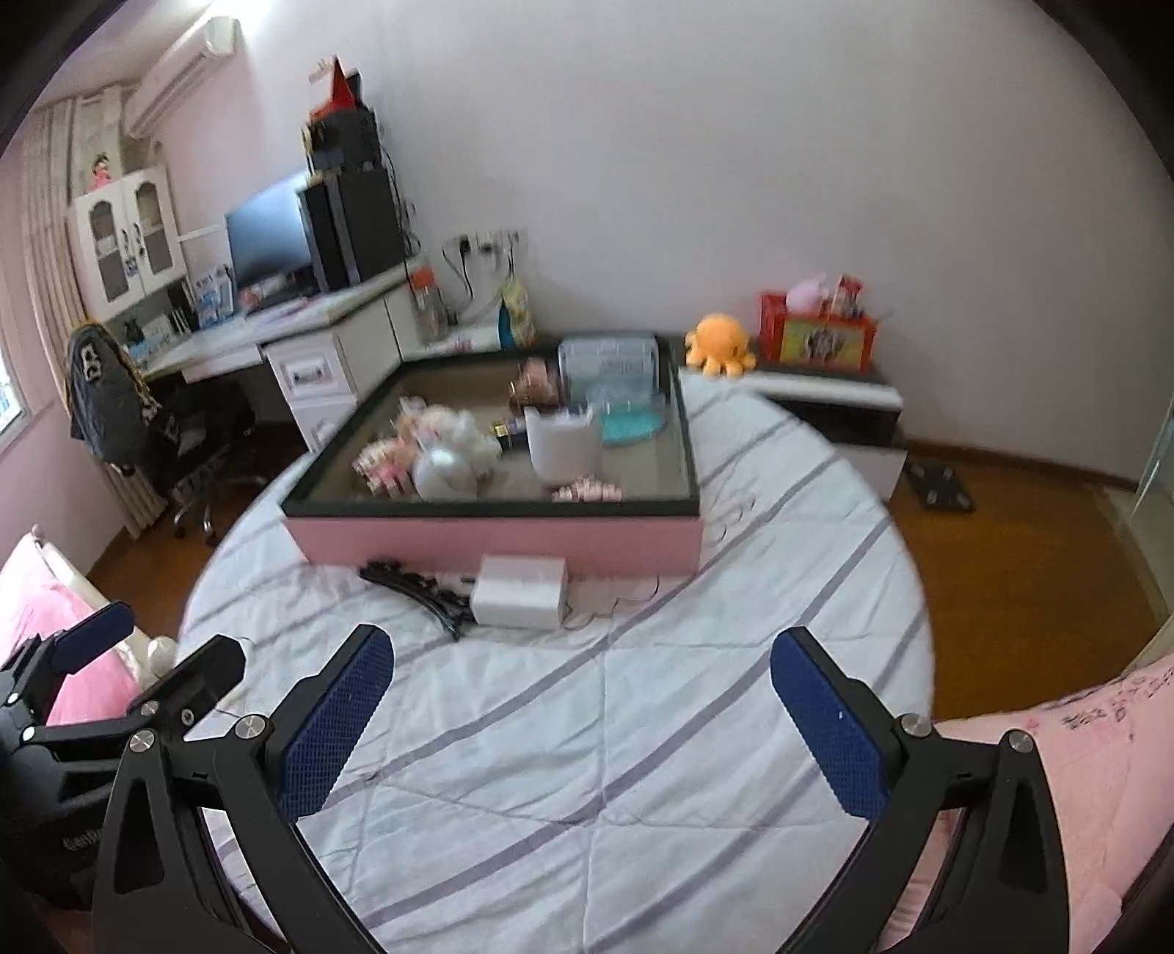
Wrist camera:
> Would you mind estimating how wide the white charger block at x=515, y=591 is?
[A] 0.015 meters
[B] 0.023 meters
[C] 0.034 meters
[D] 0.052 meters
D
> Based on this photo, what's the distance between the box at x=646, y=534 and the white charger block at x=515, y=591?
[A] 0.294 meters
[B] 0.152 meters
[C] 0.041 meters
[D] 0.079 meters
D
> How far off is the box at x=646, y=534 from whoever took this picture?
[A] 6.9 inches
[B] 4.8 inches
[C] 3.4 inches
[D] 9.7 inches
D
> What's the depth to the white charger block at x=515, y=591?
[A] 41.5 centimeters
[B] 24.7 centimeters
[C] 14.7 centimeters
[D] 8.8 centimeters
B
